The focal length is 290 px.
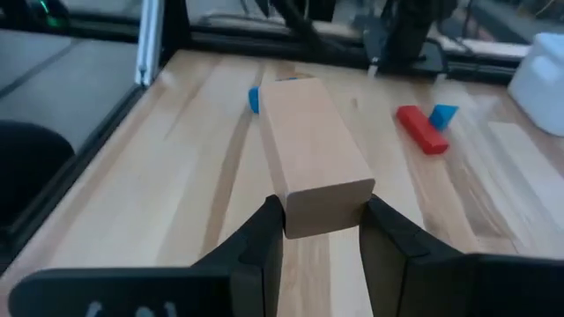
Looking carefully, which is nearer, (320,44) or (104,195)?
(104,195)

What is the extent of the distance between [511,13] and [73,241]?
4.688 meters

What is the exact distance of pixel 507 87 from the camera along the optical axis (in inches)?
17.61

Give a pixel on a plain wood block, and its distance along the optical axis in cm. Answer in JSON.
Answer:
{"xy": [313, 168], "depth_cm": 9.1}

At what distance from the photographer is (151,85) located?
1.230 ft

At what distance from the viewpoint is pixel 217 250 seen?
0.065 m

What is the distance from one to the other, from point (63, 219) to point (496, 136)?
1.554ft

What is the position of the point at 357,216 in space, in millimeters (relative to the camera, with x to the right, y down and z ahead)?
(21, 17, 86)

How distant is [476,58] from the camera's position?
47.4 centimetres

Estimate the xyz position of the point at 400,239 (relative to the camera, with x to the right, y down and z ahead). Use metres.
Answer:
(0.028, 0.019, 0.070)

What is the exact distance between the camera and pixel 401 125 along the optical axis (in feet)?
1.173

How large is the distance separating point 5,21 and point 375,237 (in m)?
0.631

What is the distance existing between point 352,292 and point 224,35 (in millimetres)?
423

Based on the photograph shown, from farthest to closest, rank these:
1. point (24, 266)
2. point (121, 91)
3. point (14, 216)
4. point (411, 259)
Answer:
point (121, 91) → point (14, 216) → point (24, 266) → point (411, 259)

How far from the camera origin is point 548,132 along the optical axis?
36.9 cm

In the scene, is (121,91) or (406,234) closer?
(406,234)

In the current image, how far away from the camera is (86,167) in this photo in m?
0.271

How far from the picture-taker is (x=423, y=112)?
0.382 metres
